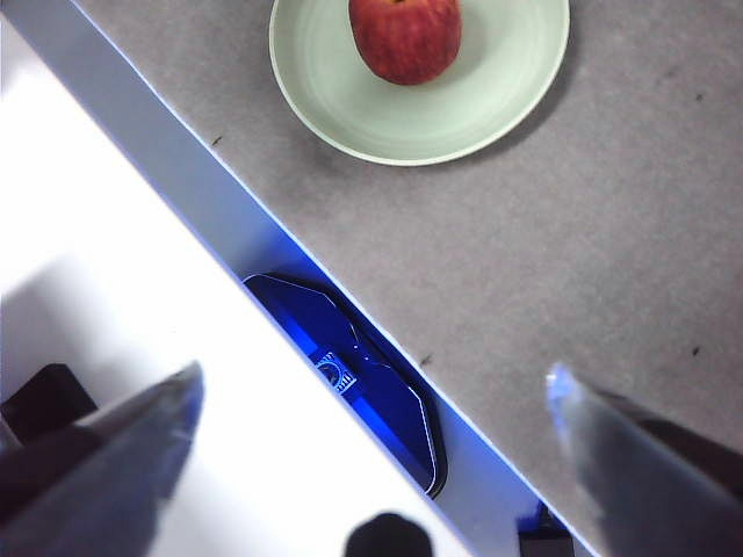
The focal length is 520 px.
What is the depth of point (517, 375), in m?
0.332
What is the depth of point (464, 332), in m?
0.340
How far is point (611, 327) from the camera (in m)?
0.328
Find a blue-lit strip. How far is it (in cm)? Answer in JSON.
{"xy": [348, 361], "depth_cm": 97.5}
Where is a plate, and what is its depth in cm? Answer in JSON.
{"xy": [487, 100], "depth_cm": 35.8}
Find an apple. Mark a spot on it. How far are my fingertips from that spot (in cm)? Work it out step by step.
Where the fingertips would meet: at (380, 377), depth ≈ 13.4 cm
Apple: at (405, 35), depth ≈ 30.4 cm
Forward = object depth - fingertip depth = 30.4 - 13.4 = 17.0 cm
Right of the fingertips ≈ 1.5 cm
Down from the fingertips ≈ -16.6 cm
Distance = √(forward² + right² + down²) = √(17.0² + 1.5² + (-16.6)²) = 23.8 cm
